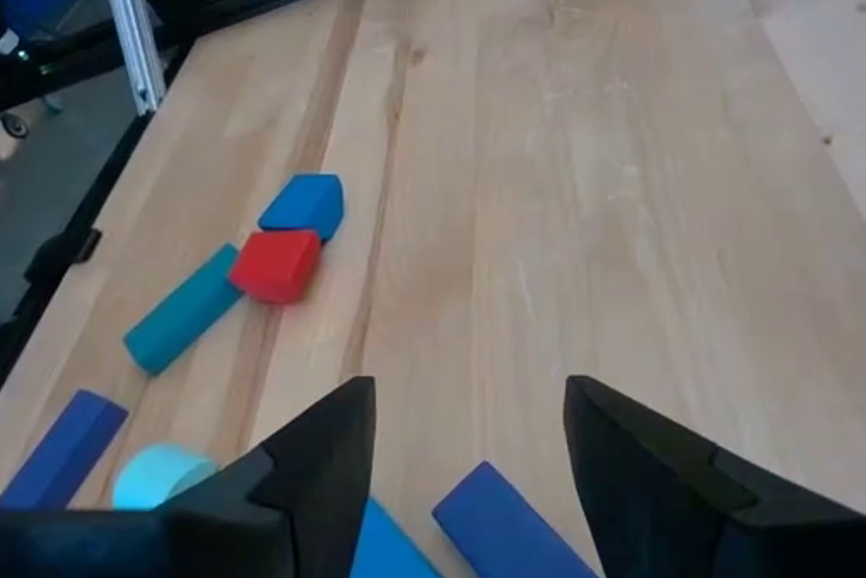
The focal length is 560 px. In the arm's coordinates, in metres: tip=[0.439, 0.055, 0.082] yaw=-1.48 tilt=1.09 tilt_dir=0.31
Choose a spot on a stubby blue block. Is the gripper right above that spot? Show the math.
Stubby blue block: pixel (57, 469)
Spot straight below the gripper: (551, 513)
Gap right in the image ≈ -0.210 m
Gap up in the image ≈ 0.041 m
Image right, in the arm's axes = (cos(yaw), sin(yaw)) = (cos(-1.48), sin(-1.48)) = (0.091, -0.996)
Image up, in the arm's axes = (-sin(yaw), cos(yaw)) = (0.996, 0.091)
Move = gap right · image right + gap up · image up = -0.210 · (0.091, -0.996) + 0.041 · (0.996, 0.091) = (0.022, 0.213) m
Target = tip + move = (0.439, 0.055) + (0.022, 0.213) = (0.461, 0.268) m
Length of the move = √(0.022² + 0.213²) = 0.214 m
Lined up (within 0.02 m)? 0.214 ≥ 0.02, so no
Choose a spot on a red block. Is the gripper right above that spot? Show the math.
Red block: pixel (272, 271)
Spot straight below the gripper: (551, 513)
Gap right in the image ≈ -0.108 m
Gap up in the image ≈ 0.118 m
Image right, in the arm's axes = (cos(yaw), sin(yaw)) = (cos(-1.48), sin(-1.48)) = (0.091, -0.996)
Image up, in the arm's axes = (-sin(yaw), cos(yaw)) = (0.996, 0.091)
Move = gap right · image right + gap up · image up = -0.108 · (0.091, -0.996) + 0.118 · (0.996, 0.091) = (0.108, 0.118) m
Target = tip + move = (0.439, 0.055) + (0.108, 0.118) = (0.547, 0.173) m
Length of the move = √(0.108² + 0.118²) = 0.160 m
Lined up (within 0.02 m)? 0.160 ≥ 0.02, so no
